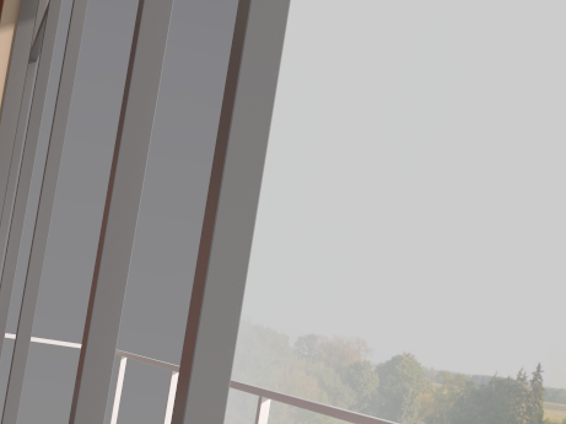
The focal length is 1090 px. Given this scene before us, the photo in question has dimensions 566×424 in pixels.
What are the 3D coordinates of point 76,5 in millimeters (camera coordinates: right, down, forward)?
(-563, -564, 3106)

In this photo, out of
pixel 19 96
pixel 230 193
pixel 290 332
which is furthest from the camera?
pixel 290 332

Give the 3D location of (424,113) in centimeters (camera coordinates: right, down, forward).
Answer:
(300, -208, 2315)

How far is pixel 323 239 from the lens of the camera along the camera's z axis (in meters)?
23.5

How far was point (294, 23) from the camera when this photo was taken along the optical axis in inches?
972

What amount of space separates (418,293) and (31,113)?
1940cm

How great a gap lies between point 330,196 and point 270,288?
2.39m

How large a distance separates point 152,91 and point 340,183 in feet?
72.9

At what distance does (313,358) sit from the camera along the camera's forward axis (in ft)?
75.8

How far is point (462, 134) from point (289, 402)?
2022 cm

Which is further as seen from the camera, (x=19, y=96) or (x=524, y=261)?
(x=524, y=261)

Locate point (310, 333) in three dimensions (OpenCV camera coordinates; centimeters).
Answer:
(58, 260, 2322)

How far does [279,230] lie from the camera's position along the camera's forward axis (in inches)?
942

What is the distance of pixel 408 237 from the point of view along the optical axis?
22795 mm

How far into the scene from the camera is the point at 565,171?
21.8m

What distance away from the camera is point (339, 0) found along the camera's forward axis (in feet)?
80.0

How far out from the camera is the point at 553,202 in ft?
71.4

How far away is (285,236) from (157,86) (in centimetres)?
2245

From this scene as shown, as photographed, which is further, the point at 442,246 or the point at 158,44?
the point at 442,246

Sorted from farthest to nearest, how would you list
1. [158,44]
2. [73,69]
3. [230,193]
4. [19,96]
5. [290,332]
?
[290,332], [19,96], [73,69], [158,44], [230,193]

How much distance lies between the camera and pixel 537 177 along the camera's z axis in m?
22.0

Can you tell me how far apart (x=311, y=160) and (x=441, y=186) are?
301 cm

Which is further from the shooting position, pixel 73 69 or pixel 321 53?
pixel 321 53
